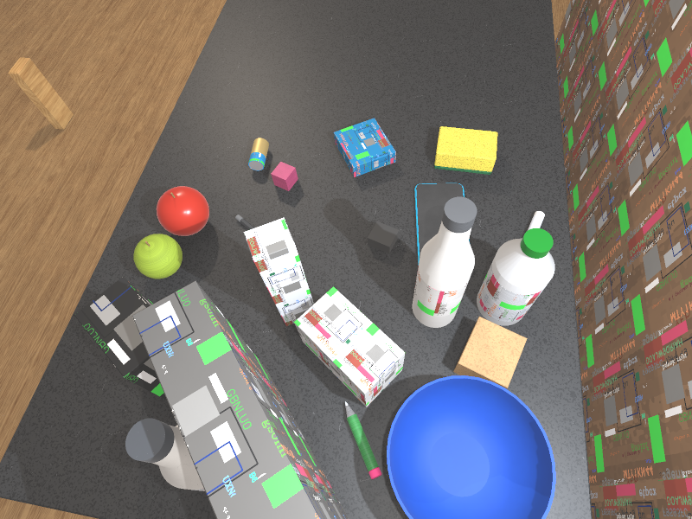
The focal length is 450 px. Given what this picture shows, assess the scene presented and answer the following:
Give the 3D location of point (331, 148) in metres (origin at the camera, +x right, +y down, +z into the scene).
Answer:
(-0.025, -0.191, 0.774)

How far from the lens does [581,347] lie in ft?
3.711

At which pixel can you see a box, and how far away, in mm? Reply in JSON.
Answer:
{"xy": [280, 268], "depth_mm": 489}

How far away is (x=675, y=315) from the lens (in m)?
0.757

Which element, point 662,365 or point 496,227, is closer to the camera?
point 496,227

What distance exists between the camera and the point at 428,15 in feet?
3.069

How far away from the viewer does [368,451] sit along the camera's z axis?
20.63 inches

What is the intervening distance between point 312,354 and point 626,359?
0.683 metres

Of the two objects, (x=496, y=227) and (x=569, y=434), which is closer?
(x=569, y=434)

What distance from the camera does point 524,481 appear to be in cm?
48.7

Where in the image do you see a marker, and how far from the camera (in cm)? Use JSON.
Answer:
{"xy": [362, 443], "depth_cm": 52.9}

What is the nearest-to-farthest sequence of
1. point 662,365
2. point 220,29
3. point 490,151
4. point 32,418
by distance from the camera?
point 32,418
point 490,151
point 662,365
point 220,29

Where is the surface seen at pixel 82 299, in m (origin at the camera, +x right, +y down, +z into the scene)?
(-0.387, 0.059, 0.661)

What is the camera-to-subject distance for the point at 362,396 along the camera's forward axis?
0.520 meters

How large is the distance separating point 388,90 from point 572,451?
2.124ft

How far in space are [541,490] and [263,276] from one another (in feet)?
1.194

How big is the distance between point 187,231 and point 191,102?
32.1 centimetres

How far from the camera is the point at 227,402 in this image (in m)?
0.313

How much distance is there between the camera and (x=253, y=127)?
0.810 meters
